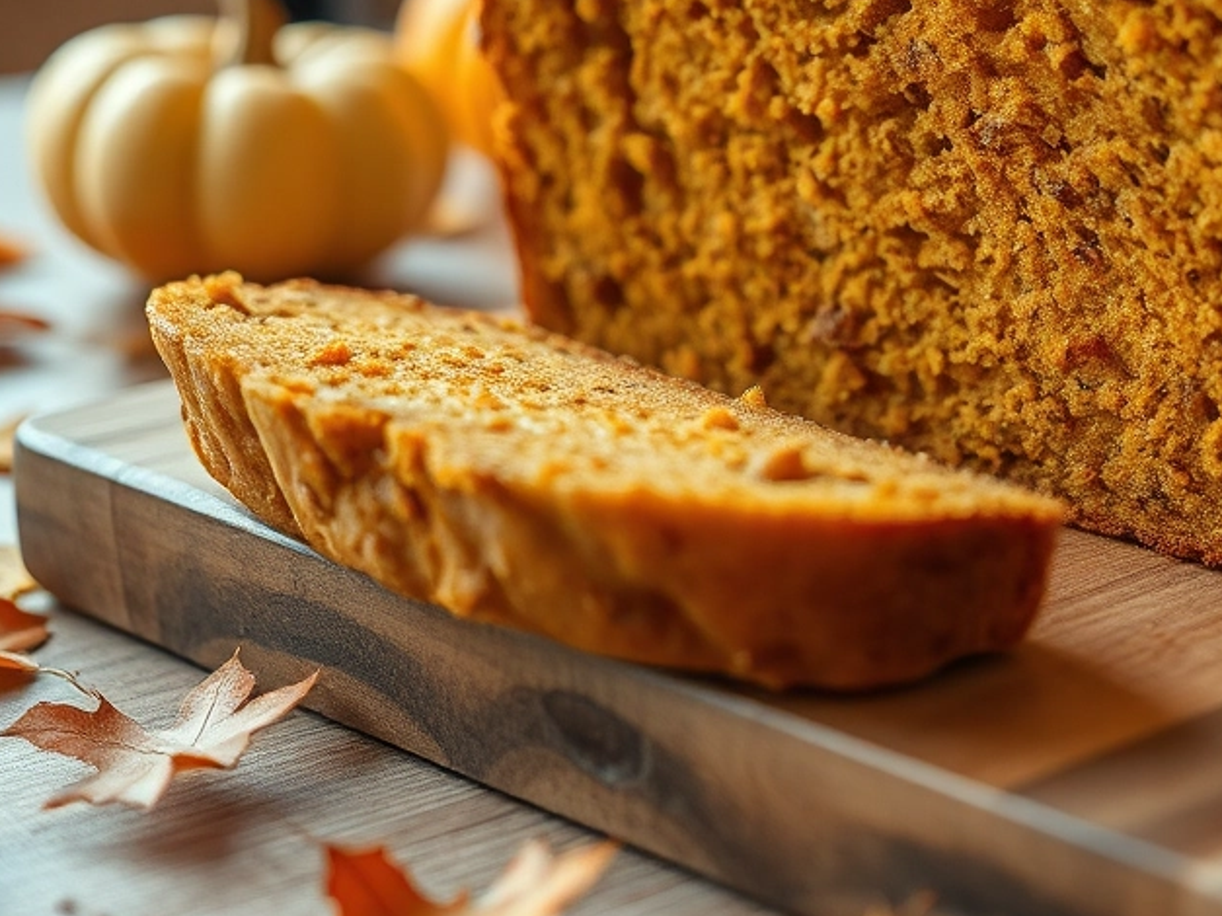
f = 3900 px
front-most of the orange maple leaf near <164, 751>, the white pumpkin near <234, 141>: The orange maple leaf
